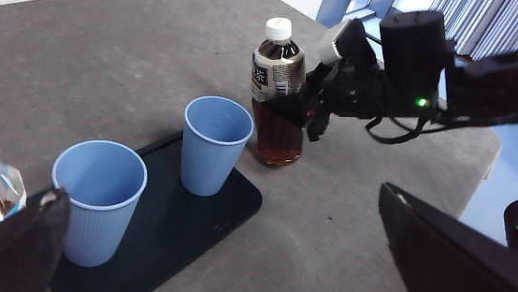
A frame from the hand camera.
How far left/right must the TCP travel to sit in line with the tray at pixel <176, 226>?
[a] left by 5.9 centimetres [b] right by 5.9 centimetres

[a] left by 5.9 centimetres

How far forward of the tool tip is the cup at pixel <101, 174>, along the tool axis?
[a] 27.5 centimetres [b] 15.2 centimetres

[a] 27.5 centimetres

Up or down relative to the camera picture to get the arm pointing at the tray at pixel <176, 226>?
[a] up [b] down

[b] down

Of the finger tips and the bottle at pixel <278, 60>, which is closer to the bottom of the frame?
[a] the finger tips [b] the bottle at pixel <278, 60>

[a] the finger tips

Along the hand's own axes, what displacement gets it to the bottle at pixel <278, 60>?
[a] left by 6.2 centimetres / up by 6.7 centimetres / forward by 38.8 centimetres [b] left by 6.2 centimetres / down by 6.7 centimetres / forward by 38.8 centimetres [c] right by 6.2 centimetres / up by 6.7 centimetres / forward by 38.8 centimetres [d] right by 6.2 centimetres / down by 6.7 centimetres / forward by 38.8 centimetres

[d] right by 6.2 centimetres / down by 6.7 centimetres / forward by 38.8 centimetres

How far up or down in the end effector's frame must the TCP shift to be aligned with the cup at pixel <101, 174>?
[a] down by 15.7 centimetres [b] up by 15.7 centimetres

[a] down by 15.7 centimetres

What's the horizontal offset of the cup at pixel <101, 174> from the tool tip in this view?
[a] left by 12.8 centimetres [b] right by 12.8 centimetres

[a] left by 12.8 centimetres

